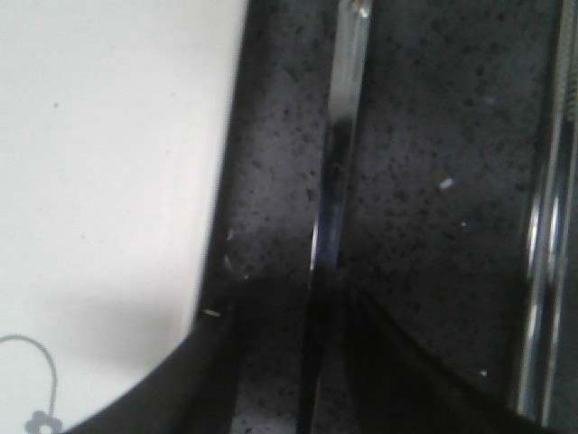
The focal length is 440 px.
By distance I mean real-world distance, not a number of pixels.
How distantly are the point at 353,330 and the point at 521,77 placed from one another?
79 millimetres

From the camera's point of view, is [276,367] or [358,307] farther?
[276,367]

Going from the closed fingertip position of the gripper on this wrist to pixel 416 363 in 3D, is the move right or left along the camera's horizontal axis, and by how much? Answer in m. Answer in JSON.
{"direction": "right", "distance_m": 0.020}

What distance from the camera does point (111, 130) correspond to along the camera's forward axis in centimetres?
12.2

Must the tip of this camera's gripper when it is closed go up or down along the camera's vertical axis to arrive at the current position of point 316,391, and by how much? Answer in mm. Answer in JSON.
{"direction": "down", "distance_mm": 21}

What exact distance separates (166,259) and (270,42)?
2.59 inches

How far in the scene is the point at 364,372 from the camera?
94mm

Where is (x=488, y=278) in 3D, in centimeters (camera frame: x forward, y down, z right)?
(12.4, 2.0, 5.6)

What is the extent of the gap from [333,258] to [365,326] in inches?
1.30

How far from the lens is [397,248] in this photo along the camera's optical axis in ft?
0.407

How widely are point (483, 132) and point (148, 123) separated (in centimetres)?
9.0

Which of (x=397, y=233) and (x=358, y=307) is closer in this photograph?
(x=358, y=307)

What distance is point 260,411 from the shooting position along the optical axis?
0.429ft

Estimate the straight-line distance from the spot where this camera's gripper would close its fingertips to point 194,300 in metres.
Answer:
0.030

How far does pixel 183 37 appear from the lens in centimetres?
11.8

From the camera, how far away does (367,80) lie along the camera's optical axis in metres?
0.120

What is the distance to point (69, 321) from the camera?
5.07 inches

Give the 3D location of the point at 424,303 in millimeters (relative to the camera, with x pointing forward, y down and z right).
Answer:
(125, 27, 39)

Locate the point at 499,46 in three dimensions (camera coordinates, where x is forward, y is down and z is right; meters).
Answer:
(0.117, -0.042, 0.056)

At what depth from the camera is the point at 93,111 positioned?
122mm

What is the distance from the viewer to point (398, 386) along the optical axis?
7.4 centimetres

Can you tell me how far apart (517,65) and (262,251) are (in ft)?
0.276

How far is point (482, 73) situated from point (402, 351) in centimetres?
7.7

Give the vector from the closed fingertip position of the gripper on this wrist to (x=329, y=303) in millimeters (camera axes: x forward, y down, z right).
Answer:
(10, -5, 9)
